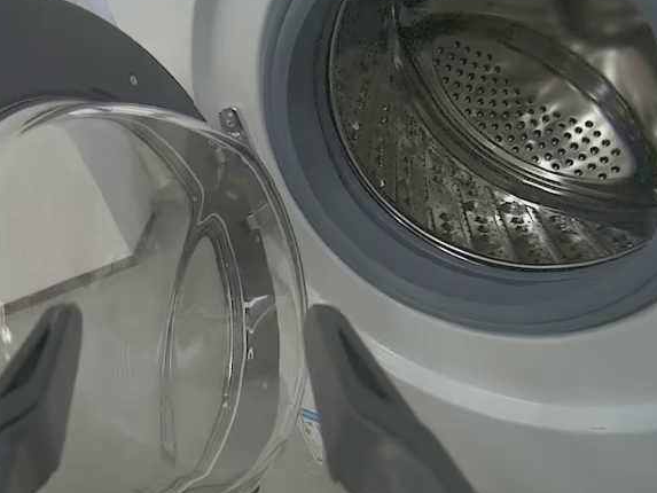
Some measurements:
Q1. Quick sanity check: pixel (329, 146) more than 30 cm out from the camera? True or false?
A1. true

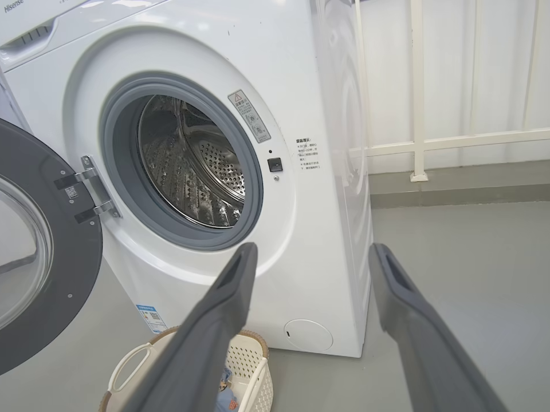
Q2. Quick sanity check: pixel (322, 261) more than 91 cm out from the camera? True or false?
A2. false

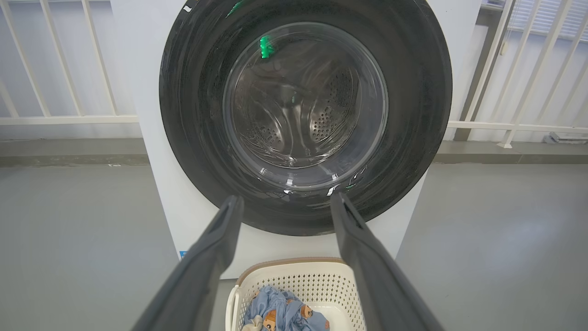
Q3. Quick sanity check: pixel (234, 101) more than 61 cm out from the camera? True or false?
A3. false

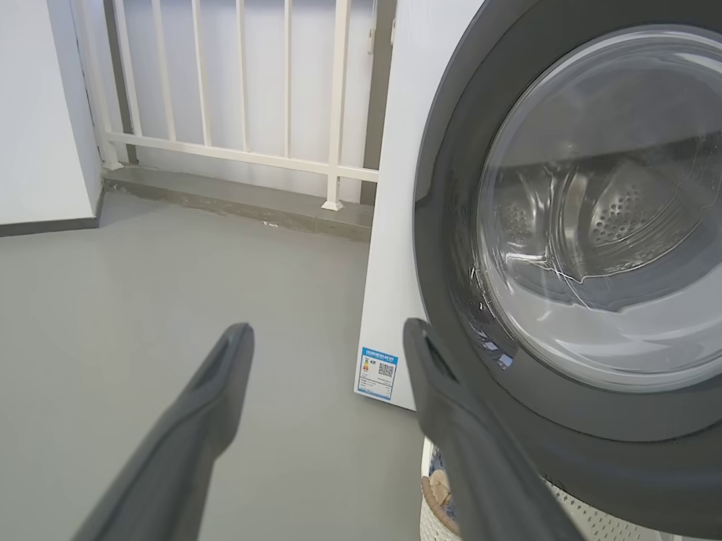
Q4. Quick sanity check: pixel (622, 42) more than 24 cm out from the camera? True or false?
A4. true

